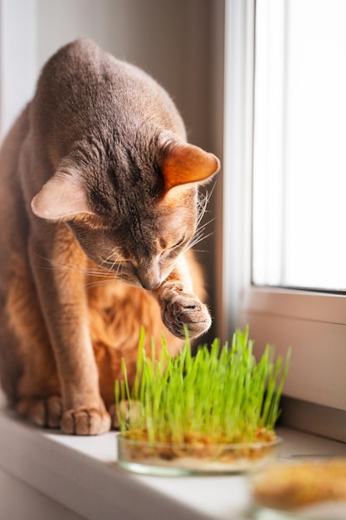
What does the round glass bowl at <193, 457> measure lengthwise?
3.9 in
